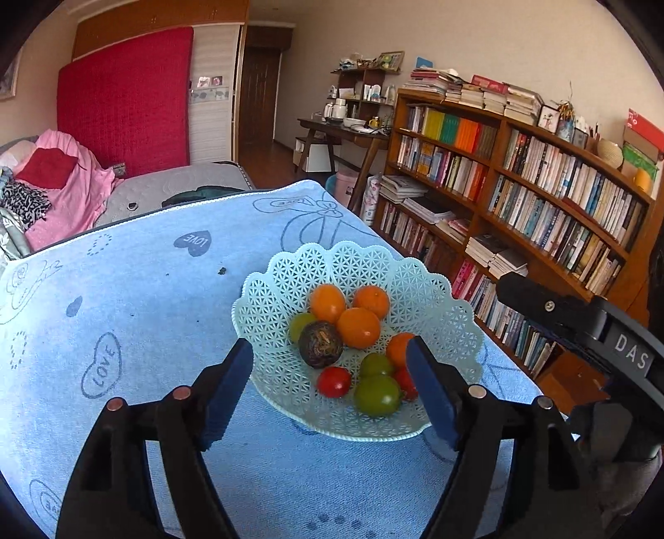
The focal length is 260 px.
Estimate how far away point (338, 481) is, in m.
0.14
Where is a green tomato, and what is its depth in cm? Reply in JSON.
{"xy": [377, 395], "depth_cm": 15.8}
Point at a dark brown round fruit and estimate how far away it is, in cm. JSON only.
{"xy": [321, 345], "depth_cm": 20.0}
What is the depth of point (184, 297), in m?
0.26
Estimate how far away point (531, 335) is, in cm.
100.2
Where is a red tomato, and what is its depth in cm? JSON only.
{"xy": [333, 384], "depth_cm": 18.4}
